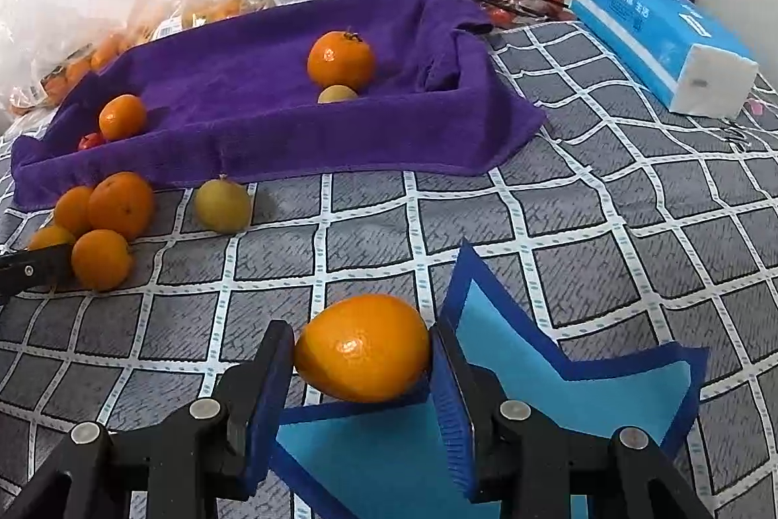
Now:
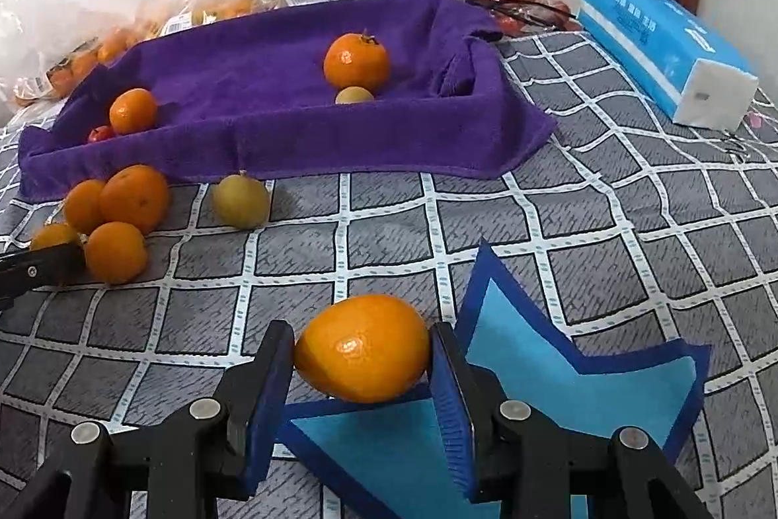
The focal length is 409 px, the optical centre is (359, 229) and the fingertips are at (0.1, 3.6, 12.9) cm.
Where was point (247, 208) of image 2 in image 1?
[228, 213]
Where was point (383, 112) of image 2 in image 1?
[368, 110]
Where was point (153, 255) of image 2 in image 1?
[138, 261]
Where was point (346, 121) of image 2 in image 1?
[331, 121]
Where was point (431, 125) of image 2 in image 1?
[417, 122]
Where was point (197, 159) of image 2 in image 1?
[186, 163]
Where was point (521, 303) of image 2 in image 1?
[505, 305]
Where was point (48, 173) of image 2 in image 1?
[39, 183]
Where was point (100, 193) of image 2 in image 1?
[88, 200]
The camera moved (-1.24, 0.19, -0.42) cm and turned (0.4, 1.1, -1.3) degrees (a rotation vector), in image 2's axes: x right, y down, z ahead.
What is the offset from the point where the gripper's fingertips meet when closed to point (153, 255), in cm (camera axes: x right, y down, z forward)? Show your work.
Same point in image 1: (138, 261)
Lens distortion: too large to triangulate
Estimated depth: about 19.4 cm
Right of the camera: about -10.8 cm
Down from the camera: about 1.4 cm
Offset = (right, down, depth) - fingertips = (-10.8, 1.4, 19.4) - (0.1, 3.6, 12.9) = (-10.9, -2.2, 6.5) cm
Between the fingers? no
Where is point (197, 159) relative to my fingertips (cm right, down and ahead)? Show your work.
Same point in image 1: (186, 163)
Lens distortion: too large to triangulate
Estimated depth: about 21.8 cm
Right of the camera: about -9.3 cm
Down from the camera: about -4.0 cm
Offset = (right, down, depth) - fingertips = (-9.3, -4.0, 21.8) - (0.1, 3.6, 12.9) = (-9.4, -7.6, 8.9) cm
Between the fingers? no
